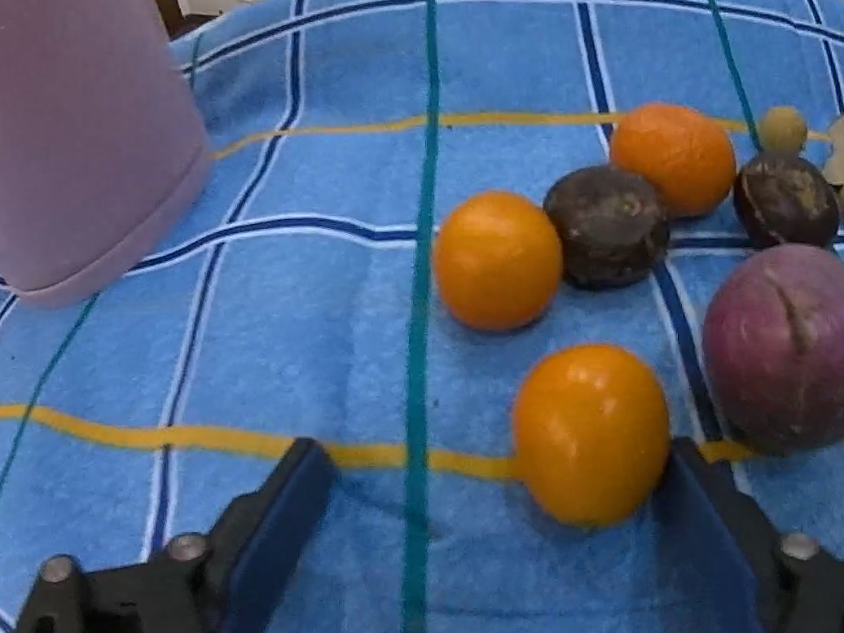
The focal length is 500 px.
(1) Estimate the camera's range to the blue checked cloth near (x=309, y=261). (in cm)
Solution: 15.5
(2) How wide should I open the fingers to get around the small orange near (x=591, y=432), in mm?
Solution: 34
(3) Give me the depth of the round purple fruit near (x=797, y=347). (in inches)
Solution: 3.5
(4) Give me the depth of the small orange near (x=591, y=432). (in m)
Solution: 0.096
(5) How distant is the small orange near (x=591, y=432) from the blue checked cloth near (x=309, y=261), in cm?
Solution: 10.7
